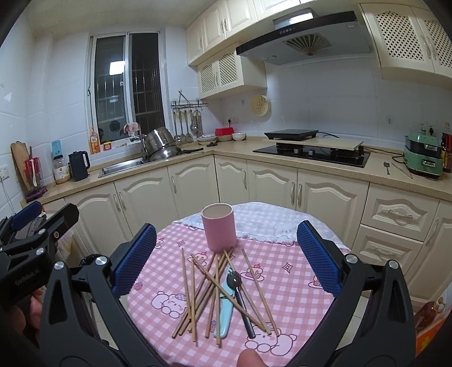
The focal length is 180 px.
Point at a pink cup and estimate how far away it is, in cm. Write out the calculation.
Position in the image: (222, 231)
Edge pixels: (204, 230), (234, 224)
Apparent size = sqrt((234 - 204)^2 + (230 - 224)^2) = 31 px
Actual size ≈ 7.6 cm
Depth = focal length * actual size / apparent size = 180 * 7.6 / 31 = 44.1 cm
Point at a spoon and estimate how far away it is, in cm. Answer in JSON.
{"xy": [234, 279], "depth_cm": 32.2}
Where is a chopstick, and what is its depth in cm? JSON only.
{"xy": [261, 293], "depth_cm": 28.2}
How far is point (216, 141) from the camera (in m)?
1.964
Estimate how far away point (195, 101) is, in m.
1.911
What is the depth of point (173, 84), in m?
1.716
